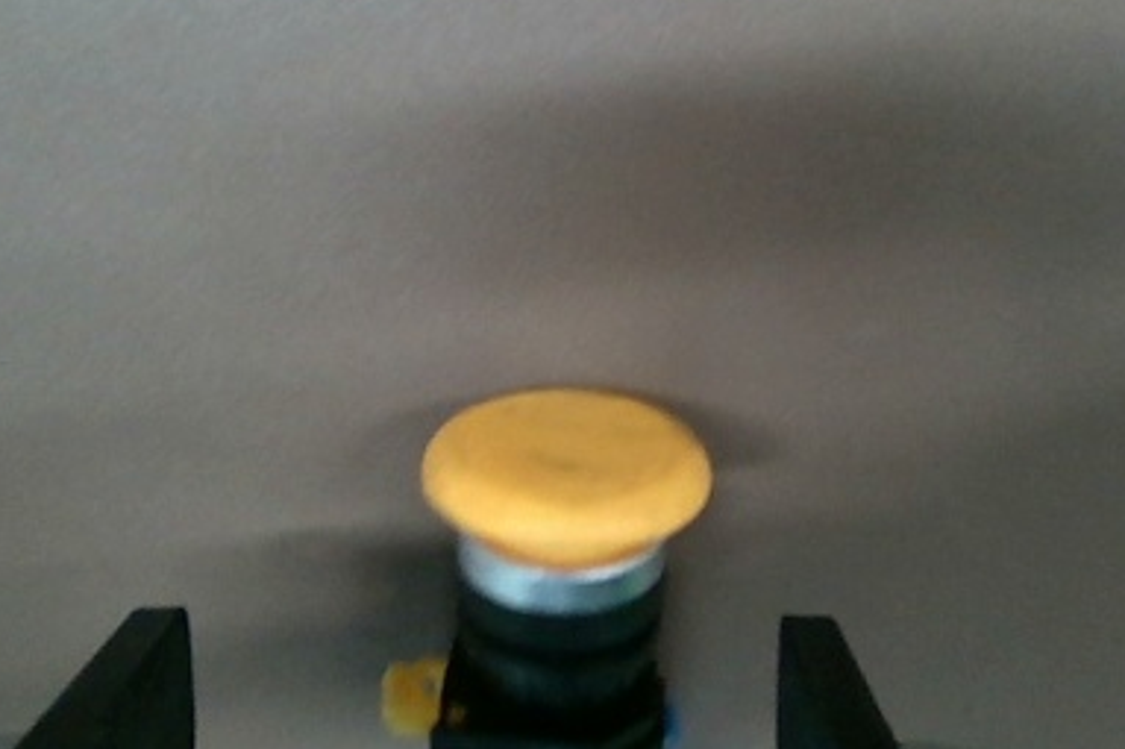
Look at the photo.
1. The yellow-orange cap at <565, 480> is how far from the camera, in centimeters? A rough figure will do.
~15 cm
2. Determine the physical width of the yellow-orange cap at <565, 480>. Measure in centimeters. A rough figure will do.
~4 cm
